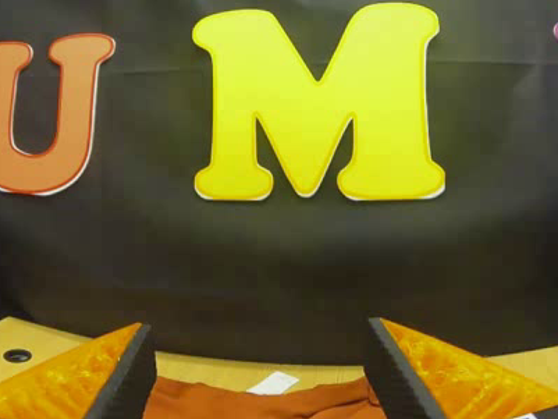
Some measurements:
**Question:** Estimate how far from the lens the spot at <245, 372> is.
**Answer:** It's about 731 mm away.

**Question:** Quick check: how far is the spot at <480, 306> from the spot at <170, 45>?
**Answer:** Approximately 684 mm.

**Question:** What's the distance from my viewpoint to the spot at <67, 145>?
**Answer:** The depth is 656 mm.

